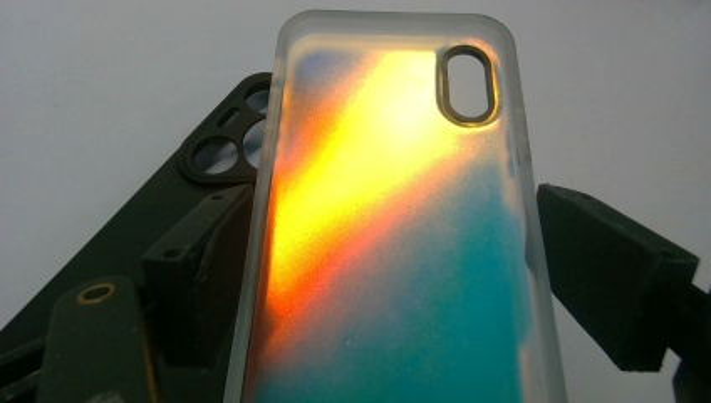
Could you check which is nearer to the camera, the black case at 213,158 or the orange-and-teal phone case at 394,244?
orange-and-teal phone case
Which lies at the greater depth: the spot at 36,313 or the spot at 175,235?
spot at 36,313
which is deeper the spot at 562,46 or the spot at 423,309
spot at 562,46
